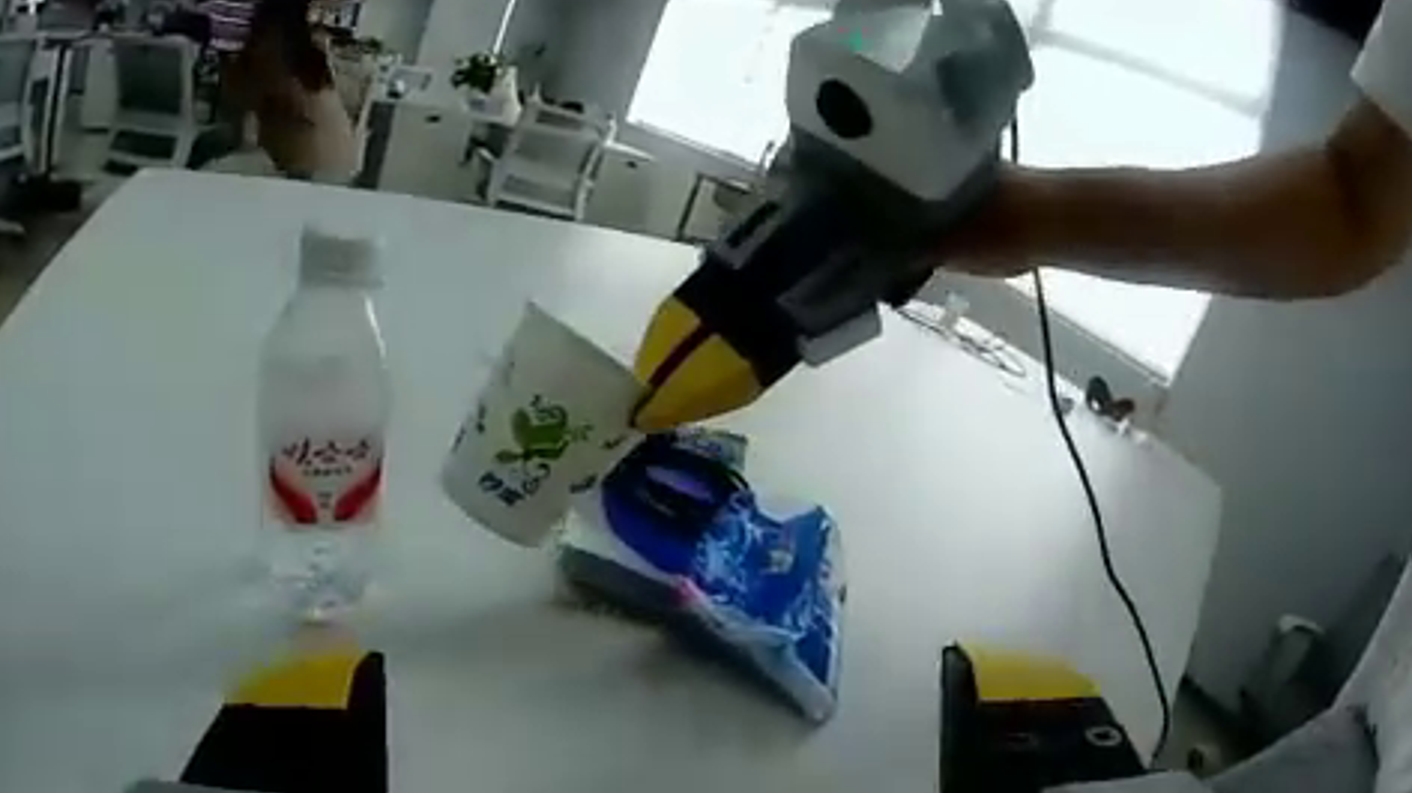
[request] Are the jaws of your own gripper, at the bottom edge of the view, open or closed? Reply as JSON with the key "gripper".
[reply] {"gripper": "open"}
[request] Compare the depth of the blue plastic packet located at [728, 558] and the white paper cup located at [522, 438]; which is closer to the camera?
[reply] white paper cup
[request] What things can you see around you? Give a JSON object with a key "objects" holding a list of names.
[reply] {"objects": ["clear plastic bottle", "paper cup", "blue plastic packet", "hand-held gripper with yellow tips", "person's arm", "white table", "black cable", "chairs", "plant", "windows"]}
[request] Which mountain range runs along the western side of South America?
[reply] The Andes
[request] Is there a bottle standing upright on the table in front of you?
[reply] Yes, there is.
